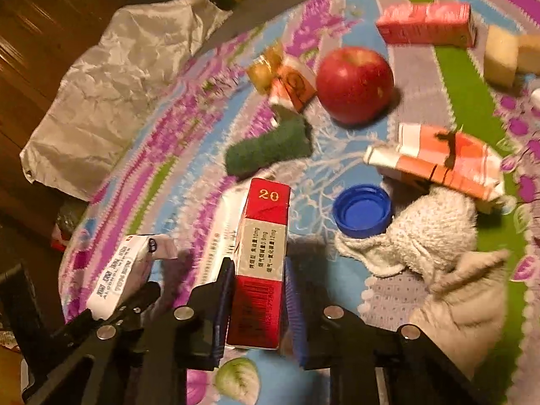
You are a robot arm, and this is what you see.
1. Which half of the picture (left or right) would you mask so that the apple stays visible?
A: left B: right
A
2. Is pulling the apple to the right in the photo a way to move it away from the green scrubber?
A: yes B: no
A
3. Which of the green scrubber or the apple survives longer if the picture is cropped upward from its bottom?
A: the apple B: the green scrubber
A
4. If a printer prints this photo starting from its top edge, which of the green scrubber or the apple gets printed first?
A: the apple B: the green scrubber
A
